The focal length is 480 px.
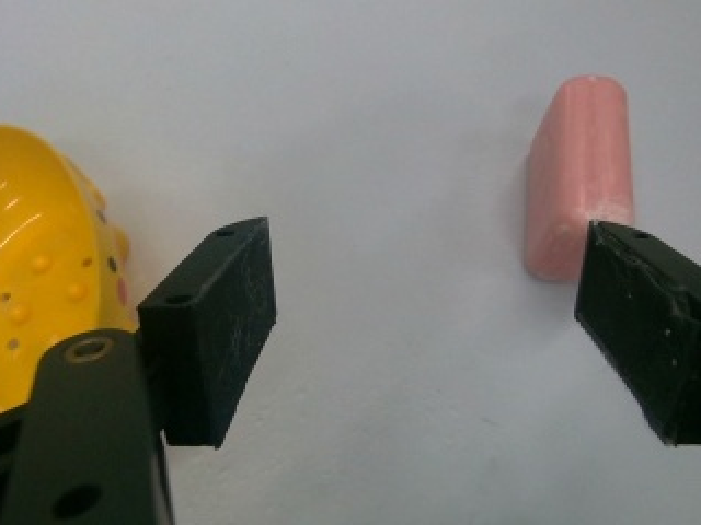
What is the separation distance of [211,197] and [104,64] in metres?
0.111

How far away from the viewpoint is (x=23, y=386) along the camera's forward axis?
18.5 cm

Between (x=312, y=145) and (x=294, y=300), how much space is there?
0.277ft

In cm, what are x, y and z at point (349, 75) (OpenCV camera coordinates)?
(0.0, -10.4, 26.6)

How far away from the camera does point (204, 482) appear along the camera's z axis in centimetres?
18.8

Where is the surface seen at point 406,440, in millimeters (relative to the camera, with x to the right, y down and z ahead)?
(23, 71, 188)

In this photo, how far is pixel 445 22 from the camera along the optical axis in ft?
0.914

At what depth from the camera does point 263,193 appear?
9.37 inches

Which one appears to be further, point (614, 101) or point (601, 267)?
point (614, 101)

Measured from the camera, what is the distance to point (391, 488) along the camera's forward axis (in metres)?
0.182

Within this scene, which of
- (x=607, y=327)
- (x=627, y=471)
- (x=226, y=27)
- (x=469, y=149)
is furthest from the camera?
(x=226, y=27)

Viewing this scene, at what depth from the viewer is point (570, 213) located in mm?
167

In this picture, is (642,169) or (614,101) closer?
(614,101)

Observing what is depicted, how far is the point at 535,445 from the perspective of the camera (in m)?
0.184

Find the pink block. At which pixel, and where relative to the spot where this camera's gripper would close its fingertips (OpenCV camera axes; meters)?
(581, 173), offset (0.072, -0.029, 0.064)

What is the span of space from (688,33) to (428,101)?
0.545 ft

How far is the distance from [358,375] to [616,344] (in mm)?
125

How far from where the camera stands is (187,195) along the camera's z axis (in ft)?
0.788
